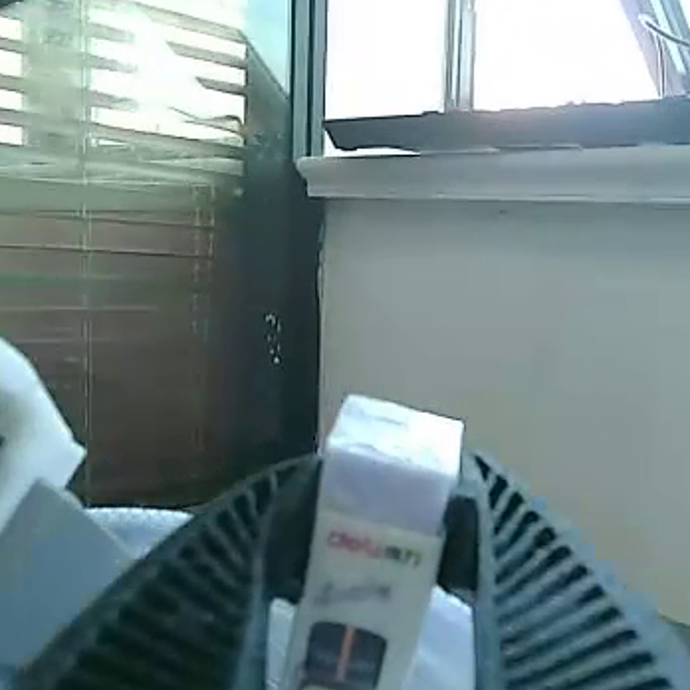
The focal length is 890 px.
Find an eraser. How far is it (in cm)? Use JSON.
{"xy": [367, 583], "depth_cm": 12.2}
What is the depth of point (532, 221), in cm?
58.3
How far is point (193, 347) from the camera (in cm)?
73.6
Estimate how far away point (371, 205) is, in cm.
70.5
